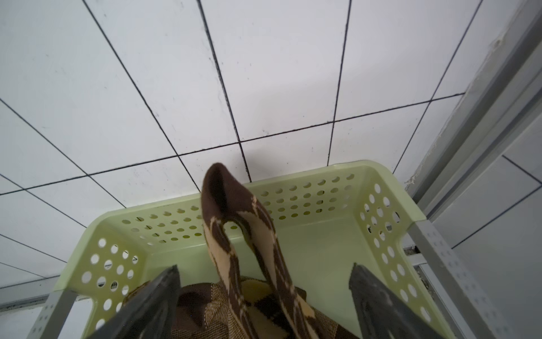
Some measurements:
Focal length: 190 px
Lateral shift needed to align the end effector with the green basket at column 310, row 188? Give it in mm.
48 right
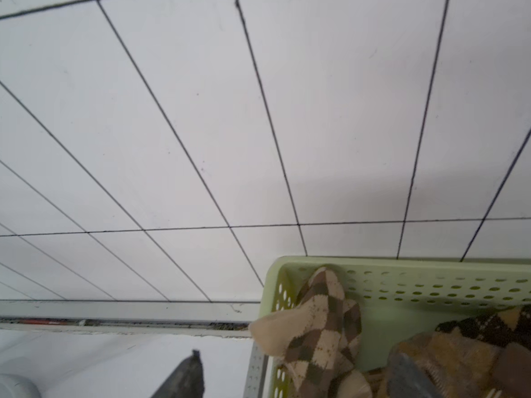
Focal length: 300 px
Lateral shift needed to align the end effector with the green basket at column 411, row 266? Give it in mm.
98 right
